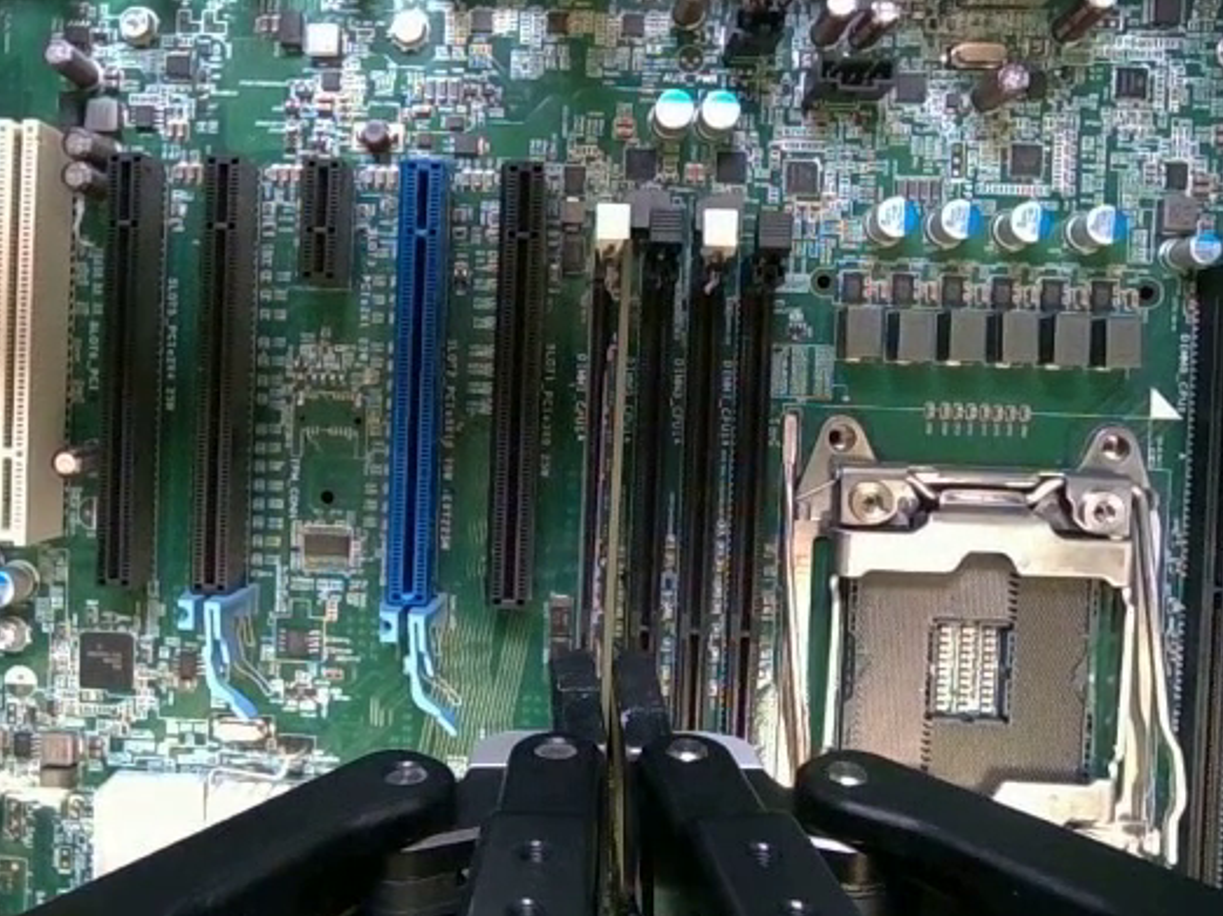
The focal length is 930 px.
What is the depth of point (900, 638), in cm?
18.8
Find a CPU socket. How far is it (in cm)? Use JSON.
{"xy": [961, 643], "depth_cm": 18.8}
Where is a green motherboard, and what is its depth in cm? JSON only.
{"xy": [319, 359], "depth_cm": 19.5}
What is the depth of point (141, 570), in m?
0.192
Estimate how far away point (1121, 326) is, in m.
0.184
